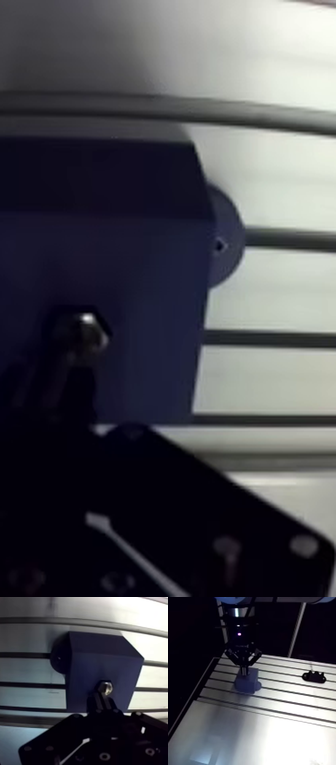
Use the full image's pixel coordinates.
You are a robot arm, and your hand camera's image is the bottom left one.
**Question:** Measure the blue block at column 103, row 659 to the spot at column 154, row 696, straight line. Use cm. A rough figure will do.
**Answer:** 18

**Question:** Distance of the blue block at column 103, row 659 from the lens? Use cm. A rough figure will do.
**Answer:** 17

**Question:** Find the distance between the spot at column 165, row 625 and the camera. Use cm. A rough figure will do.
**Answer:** 22

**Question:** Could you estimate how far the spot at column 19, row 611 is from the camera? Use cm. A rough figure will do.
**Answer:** 19

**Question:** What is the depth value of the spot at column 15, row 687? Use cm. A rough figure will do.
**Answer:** 25

